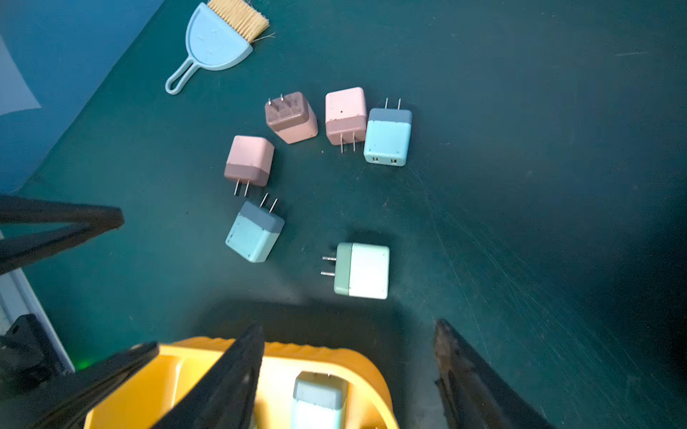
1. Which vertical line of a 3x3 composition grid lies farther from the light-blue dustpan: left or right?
Right.
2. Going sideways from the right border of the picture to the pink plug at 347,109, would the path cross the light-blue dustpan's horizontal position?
No.
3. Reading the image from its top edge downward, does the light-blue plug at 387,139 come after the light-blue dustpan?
Yes.
